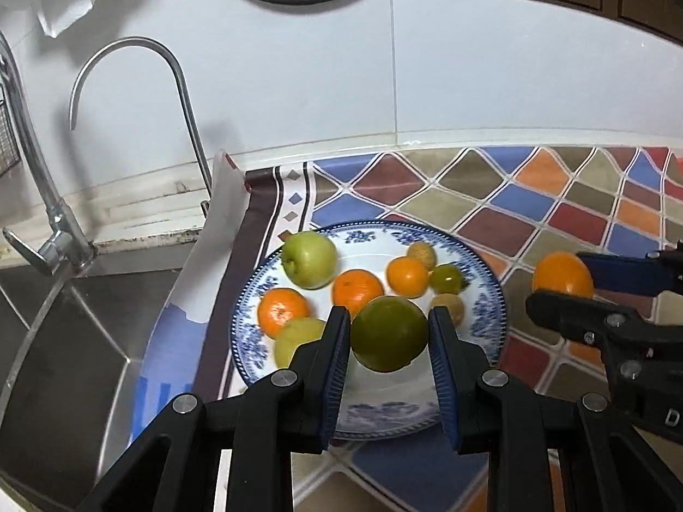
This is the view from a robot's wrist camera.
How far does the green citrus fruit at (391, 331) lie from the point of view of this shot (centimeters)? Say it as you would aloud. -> eleven centimetres
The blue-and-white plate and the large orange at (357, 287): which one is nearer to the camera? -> the blue-and-white plate
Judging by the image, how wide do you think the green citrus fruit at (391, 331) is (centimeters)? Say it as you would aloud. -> three centimetres
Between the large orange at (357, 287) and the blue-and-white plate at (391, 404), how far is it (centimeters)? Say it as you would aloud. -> nine centimetres
